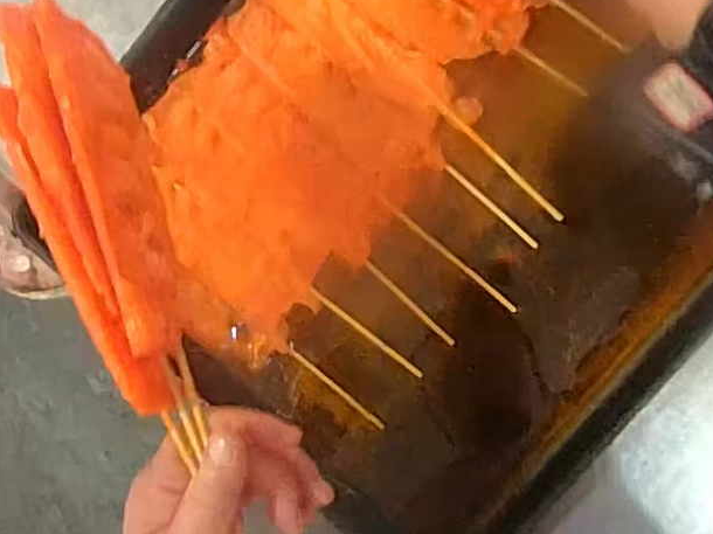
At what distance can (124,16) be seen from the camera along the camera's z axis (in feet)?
1.73

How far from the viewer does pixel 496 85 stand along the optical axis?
0.49m

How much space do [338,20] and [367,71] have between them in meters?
0.04

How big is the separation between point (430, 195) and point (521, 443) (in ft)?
0.59

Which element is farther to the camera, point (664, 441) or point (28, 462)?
point (28, 462)

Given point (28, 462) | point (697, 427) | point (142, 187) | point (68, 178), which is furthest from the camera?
point (28, 462)

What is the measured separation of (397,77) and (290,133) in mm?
83

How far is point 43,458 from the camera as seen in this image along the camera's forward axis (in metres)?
1.35

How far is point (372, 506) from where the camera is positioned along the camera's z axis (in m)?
0.50

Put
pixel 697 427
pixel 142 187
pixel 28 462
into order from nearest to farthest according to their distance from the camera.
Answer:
pixel 142 187, pixel 697 427, pixel 28 462

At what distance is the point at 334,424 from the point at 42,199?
28.0cm

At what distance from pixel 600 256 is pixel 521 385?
0.335 feet

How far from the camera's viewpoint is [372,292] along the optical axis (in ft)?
1.64

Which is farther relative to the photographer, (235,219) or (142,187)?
(235,219)

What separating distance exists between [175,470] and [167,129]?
0.909 feet

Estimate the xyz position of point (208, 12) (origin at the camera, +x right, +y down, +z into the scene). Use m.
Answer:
(-0.103, -0.178, 0.505)

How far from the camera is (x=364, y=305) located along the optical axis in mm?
500

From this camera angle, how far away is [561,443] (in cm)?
48.6

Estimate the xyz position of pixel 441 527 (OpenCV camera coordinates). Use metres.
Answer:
(0.058, 0.180, 0.491)

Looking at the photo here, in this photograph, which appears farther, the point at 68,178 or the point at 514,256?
the point at 514,256

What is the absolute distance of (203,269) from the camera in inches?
20.01

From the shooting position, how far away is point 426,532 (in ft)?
1.62

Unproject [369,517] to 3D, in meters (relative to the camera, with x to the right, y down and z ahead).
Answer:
(0.009, 0.176, 0.500)
